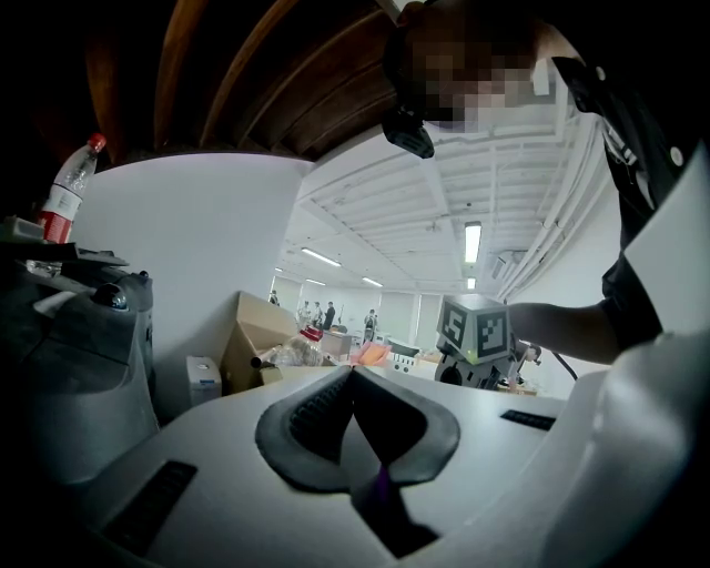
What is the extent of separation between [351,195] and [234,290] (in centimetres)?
174.8

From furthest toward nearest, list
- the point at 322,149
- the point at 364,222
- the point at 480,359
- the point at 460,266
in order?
the point at 460,266 → the point at 364,222 → the point at 322,149 → the point at 480,359

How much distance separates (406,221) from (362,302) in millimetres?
3478

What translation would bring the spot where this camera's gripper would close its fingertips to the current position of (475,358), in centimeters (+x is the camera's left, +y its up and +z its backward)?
(-13.0, -2.9, -4.2)

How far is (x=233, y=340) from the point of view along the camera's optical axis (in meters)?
0.86

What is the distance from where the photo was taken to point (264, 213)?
3.897 feet

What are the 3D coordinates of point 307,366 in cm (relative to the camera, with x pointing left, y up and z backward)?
(20.8, -39.7, -74.9)

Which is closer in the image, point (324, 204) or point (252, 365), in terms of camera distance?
point (252, 365)

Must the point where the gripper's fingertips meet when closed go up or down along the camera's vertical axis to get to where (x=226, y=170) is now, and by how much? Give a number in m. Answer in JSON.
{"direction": "up", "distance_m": 0.848}

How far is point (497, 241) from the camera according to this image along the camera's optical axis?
2148 millimetres

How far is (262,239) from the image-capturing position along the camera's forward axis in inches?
47.57

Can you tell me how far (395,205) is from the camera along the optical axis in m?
2.06

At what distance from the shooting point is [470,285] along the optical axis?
3.69m

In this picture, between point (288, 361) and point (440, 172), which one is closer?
point (288, 361)

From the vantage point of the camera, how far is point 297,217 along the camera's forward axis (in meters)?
2.67

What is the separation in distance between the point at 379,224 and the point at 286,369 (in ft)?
8.17

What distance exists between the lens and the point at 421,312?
4.92m

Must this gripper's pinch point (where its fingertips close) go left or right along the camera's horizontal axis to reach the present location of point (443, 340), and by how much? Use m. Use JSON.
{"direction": "right", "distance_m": 0.125}

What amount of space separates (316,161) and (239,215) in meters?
0.93

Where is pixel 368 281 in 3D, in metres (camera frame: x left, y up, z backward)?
(-0.527, 0.101, -4.880)

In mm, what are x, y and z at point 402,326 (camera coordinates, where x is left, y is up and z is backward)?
(-1588, -1308, -4976)

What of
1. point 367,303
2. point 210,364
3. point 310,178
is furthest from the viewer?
point 367,303

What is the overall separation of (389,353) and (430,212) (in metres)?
2.82

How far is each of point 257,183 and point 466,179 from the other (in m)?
1.94

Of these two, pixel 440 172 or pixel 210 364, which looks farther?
pixel 440 172

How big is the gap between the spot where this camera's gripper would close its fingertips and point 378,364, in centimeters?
325.3

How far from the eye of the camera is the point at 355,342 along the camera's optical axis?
535.9cm
